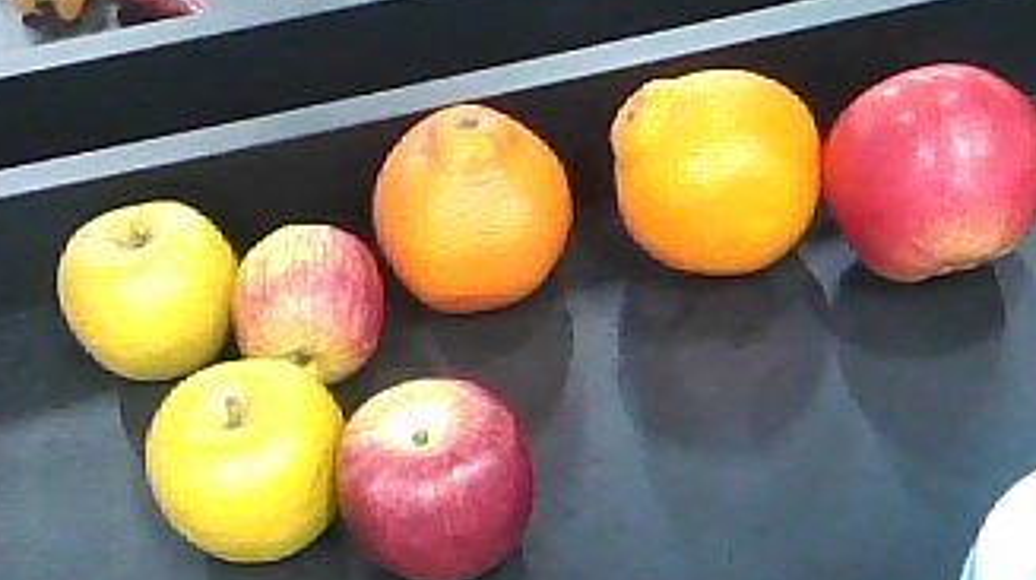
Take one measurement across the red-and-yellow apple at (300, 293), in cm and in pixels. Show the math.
Real span: about 6.6 cm
Endpoints: (237, 271), (381, 321)
Apparent span = sqrt((381 - 237)^2 + (321 - 271)^2) = 152 px
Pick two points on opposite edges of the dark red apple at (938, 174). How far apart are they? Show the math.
Real span: about 8.6 cm
Endpoints: (913, 72), (962, 269)
Apparent span = sqrt((962 - 913)^2 + (269 - 72)^2) = 203 px
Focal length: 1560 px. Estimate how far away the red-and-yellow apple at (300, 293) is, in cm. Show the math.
Depth = focal length * real span / apparent span = 1560 * 6.6 / 152 = 67.7 cm
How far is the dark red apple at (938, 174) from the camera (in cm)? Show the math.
Depth = focal length * real span / apparent span = 1560 * 8.6 / 203 = 66.1 cm
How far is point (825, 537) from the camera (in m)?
0.618
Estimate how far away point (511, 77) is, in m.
0.747
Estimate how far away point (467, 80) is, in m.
0.748
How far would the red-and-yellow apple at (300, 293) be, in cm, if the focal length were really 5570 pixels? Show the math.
Depth = focal length * real span / apparent span = 5570 * 6.6 / 152 = 241.9 cm
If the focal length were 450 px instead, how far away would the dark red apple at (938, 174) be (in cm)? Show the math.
Depth = focal length * real span / apparent span = 450 * 8.6 / 203 = 19.1 cm
